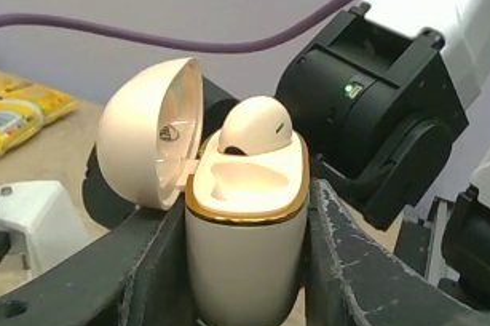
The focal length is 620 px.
<question>Which is the closer of the two, the seated bud at (x=252, y=125) or the case at (x=243, y=258)?</question>
<answer>The case is nearer.</answer>
<question>I need the width of the seated bud at (x=252, y=125).</question>
<answer>About 1.5 cm across.</answer>
